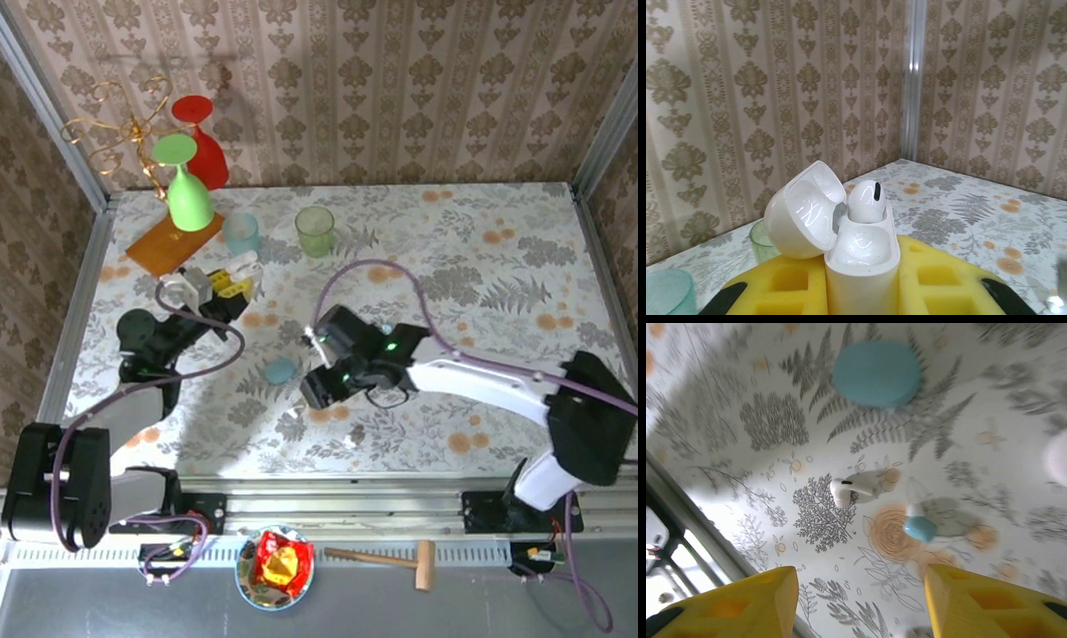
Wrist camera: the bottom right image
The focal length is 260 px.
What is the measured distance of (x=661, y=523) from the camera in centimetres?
26.1

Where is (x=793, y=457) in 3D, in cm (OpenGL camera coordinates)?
(-5.5, 1.9, -21.7)

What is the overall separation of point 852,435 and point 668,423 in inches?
8.19

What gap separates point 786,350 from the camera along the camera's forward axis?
0.717ft

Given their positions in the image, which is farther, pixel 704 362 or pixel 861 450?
pixel 704 362

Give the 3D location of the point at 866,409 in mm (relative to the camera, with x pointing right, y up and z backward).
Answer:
(6, 54, -196)

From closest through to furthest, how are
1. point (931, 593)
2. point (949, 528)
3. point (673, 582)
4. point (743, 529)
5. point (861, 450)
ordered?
point (931, 593) < point (949, 528) < point (861, 450) < point (743, 529) < point (673, 582)

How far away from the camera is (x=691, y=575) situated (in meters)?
0.258

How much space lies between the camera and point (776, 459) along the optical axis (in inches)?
8.77

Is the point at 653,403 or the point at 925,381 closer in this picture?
the point at 925,381

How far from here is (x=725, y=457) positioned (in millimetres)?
241

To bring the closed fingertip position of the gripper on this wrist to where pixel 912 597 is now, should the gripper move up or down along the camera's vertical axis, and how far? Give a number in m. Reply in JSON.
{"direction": "down", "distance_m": 0.050}

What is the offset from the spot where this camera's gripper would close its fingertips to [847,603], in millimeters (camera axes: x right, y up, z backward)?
(-10, -62, -109)

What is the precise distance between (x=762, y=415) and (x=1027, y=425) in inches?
8.08

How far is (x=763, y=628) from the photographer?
0.206ft

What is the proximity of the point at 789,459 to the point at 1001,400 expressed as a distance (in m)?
0.164

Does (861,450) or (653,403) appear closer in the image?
(861,450)

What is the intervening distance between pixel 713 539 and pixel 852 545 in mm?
146

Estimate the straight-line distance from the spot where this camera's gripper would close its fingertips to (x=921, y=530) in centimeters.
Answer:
8.8

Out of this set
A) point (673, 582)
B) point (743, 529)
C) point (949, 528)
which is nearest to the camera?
point (949, 528)

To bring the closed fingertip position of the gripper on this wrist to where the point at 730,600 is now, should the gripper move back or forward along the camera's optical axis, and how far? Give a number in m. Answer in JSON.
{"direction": "back", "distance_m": 0.022}

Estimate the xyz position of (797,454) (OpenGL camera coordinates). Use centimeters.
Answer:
(-5.1, 2.2, -21.6)

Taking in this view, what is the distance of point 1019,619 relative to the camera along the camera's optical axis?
58mm

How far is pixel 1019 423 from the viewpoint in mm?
163

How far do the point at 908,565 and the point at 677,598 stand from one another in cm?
24.4

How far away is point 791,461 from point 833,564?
9.1 centimetres

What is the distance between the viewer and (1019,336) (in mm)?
162
